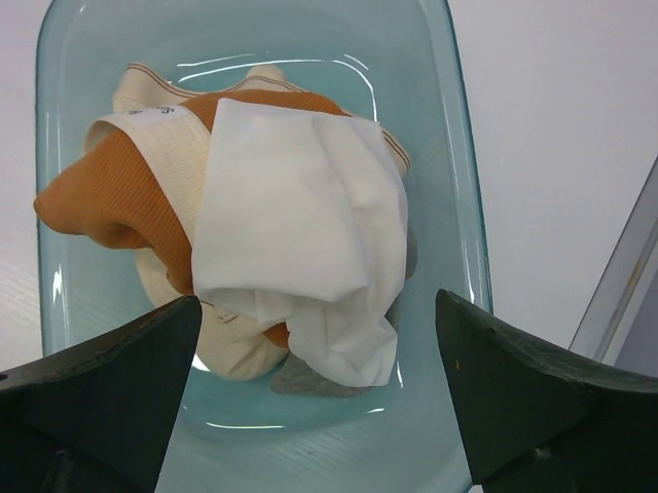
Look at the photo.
Estimate the left/right move needed to align the gripper with the underwear seen at (298,235). Measure in centimetres.
It's 0.9 cm to the left.
How far must I push the gripper forward so the fingertips line up with the underwear seen at (298,235) in centimetres?
Approx. 4.4 cm.
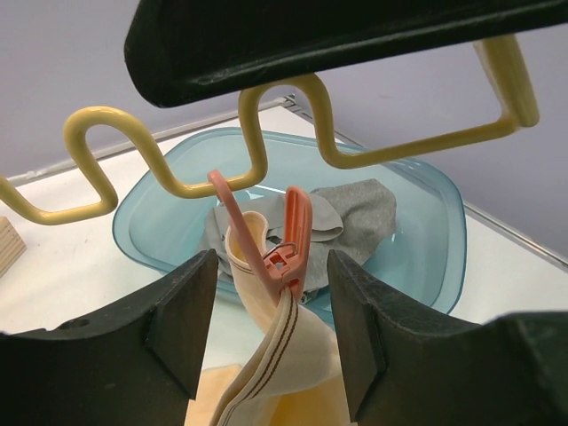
Estimate the left/right move needed to align the gripper with the orange clip seen at (288,240). Measure in centimetres.
It's 0.7 cm to the right.
How far must I push the gripper forward so the fingertips line up with the teal basin seen at (426,257) in centimetres?
Approx. 12.6 cm.
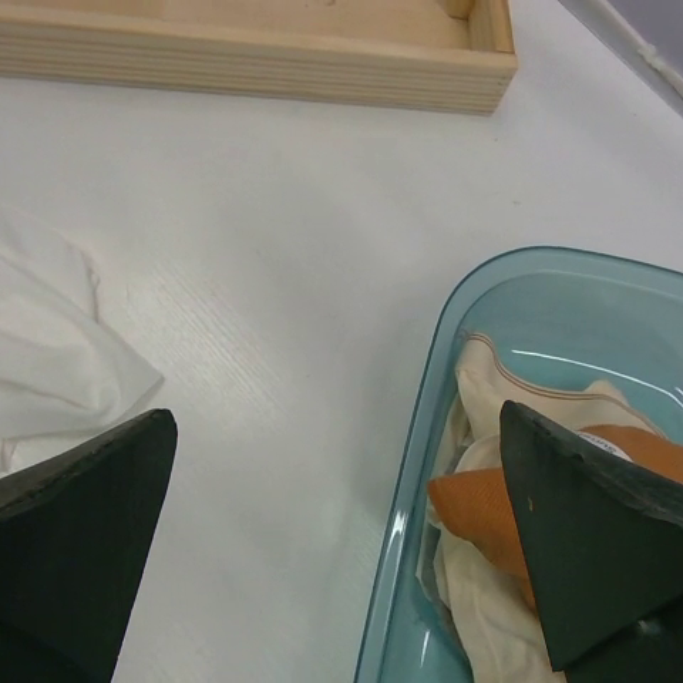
Estimate the left/right move needed to align the gripper with the teal tub seen at (581,262). Measure in centimetres.
It's 14.4 cm to the right.
How far must I push the gripper forward so the fingertips line up with the teal tub seen at (581,262) in centimetres?
Approx. 17.7 cm.
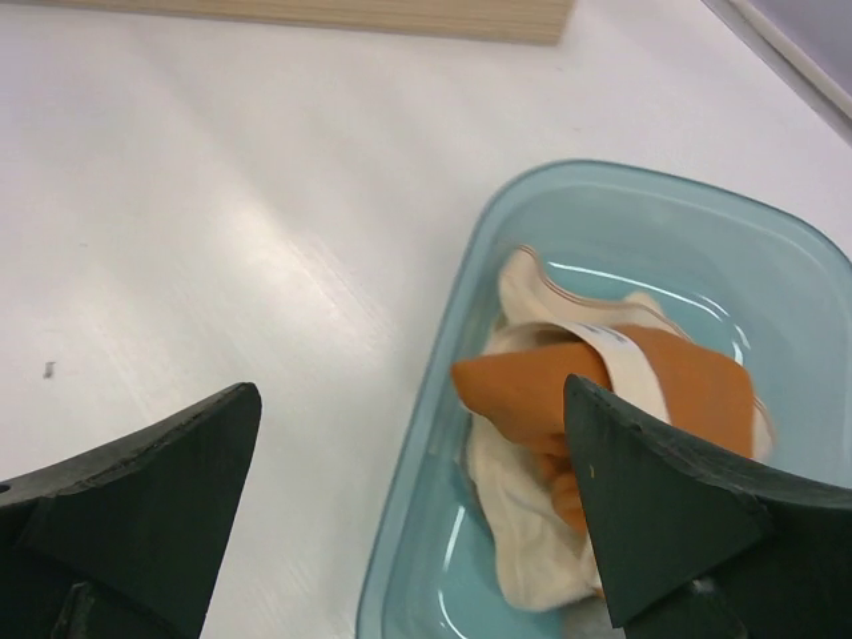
Estimate the left/right move needed to align the gripper with the teal tub seen at (439,346). Measure in centimetres.
It's 1.2 cm to the right.
How far must I push the gripper forward so the fingertips line up with the teal tub seen at (439,346) in centimetres?
Approx. 10.9 cm.
